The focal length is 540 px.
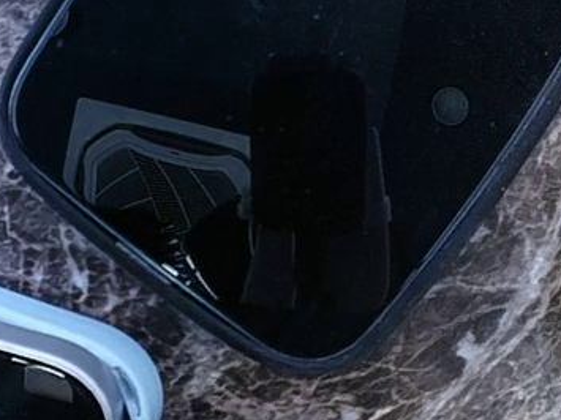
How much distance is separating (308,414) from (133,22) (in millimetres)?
75

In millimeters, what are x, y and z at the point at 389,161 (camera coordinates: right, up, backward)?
(16, 7, -79)

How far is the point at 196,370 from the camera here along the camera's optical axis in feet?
0.31

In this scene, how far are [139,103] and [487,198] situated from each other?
0.178ft

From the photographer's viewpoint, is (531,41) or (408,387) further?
(408,387)

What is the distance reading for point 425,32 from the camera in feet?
0.25

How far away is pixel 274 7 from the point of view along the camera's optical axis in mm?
76

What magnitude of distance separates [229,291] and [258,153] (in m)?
0.02

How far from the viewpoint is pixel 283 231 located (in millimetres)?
81

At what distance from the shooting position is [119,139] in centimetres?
8.0

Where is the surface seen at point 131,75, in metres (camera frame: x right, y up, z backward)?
(-0.022, 0.021, -0.078)

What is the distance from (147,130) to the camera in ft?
0.26

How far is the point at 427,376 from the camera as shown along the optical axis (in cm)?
9.4

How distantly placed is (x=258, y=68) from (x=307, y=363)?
46 mm

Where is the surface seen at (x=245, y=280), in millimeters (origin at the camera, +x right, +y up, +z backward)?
(-5, -11, -82)

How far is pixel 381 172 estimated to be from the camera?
7.9 centimetres

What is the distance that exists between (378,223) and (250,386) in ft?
0.13

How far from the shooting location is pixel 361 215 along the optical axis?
80mm

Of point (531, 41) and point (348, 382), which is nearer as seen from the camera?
point (531, 41)

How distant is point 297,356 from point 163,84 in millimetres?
47
